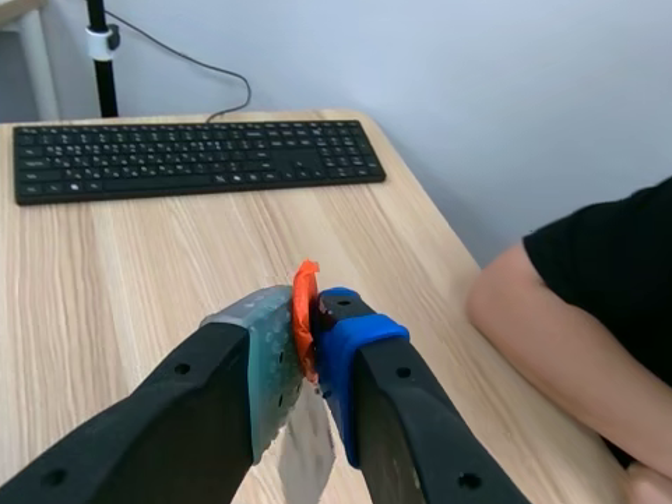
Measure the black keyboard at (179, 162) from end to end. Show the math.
Physical size: about 41.0 cm
Edges: (15, 165), (378, 159)
Size in pixels = sqrt((378 - 15)^2 + (165 - 159)^2) = 363 px
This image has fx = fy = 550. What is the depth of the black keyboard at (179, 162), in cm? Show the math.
Distance = focal length * physical size / size in pixels = 550 * 41.0 / 363 = 62.1 cm
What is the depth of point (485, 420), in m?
0.503
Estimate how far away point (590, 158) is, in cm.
72.9
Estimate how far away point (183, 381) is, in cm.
8.4
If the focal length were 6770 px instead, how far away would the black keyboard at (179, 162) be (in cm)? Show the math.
Distance = focal length * physical size / size in pixels = 6770 * 41.0 / 363 = 764.7 cm
